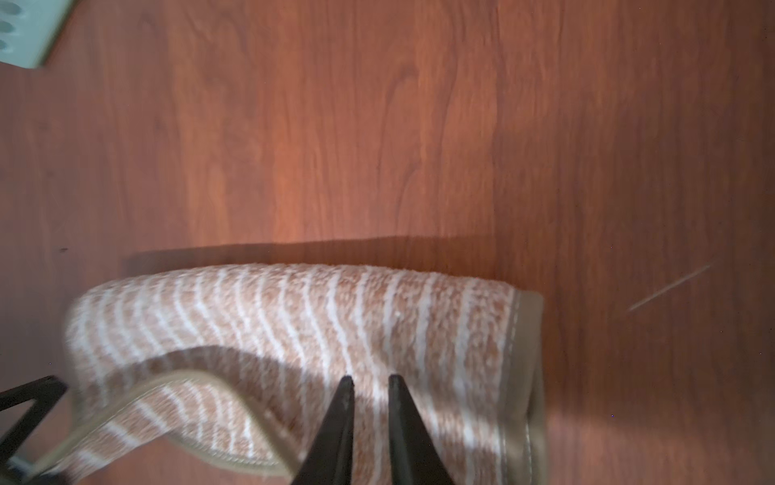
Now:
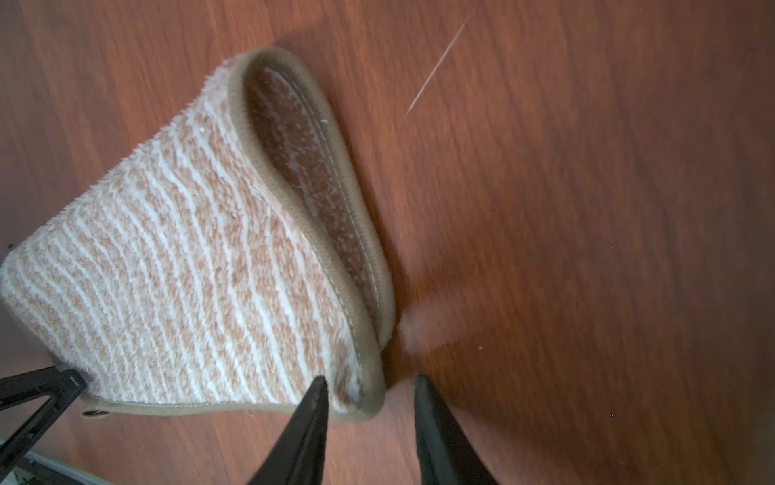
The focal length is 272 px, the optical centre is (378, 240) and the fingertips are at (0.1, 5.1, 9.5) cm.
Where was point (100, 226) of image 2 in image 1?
[224, 315]
